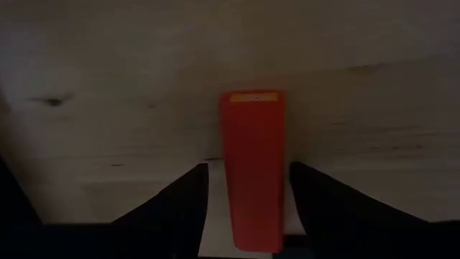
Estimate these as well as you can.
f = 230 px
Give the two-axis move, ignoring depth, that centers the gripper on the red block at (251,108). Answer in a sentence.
Shift it 0.3 centimeters to the left and 3.5 centimeters up.
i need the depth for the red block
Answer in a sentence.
It's 8.0 centimeters away.
